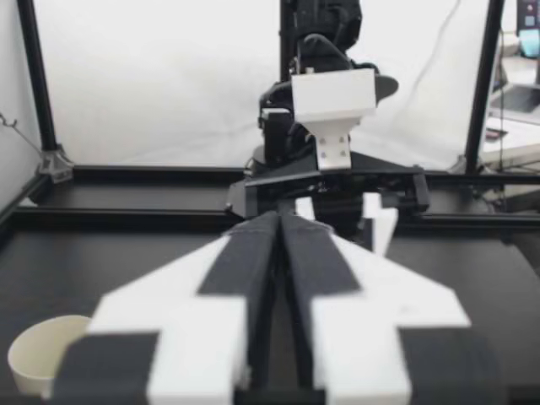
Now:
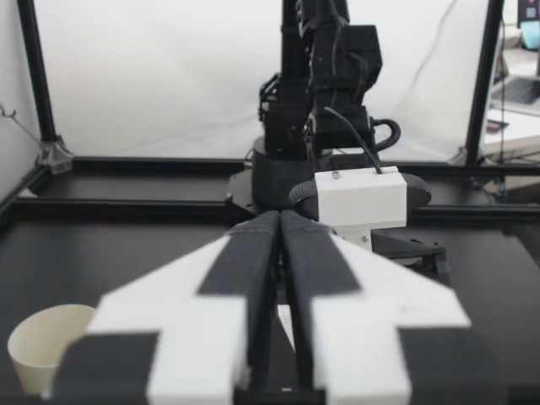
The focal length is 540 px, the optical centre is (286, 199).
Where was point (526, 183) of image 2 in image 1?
[525, 191]
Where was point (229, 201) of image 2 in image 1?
[228, 210]
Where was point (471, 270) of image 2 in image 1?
[470, 279]
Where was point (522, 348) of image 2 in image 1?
[522, 359]
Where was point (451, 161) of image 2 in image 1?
[451, 170]
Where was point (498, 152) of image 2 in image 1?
[497, 160]
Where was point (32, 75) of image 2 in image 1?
[33, 85]
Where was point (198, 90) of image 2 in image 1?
[198, 99]
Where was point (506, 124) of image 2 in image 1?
[505, 132]
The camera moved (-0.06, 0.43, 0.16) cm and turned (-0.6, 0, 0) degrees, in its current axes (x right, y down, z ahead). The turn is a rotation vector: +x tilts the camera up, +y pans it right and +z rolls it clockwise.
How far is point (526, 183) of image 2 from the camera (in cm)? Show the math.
Match in image 1: (525, 191)
Lens distortion: small
Without the rotation = (525, 191) rotated by (0.6, 0, 0) degrees = (525, 185)
Parallax in y = 185 - 183 = 2 px, too small to triangulate
Estimated depth ~ 92.0 cm
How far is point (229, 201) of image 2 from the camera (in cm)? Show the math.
Match in image 1: (228, 210)
Lens distortion: small
Without the rotation = (228, 210) rotated by (0.6, 0, 0) degrees = (228, 204)
Parallax in y = 204 - 201 = 3 px, too small to triangulate
Estimated depth ~ 74.5 cm
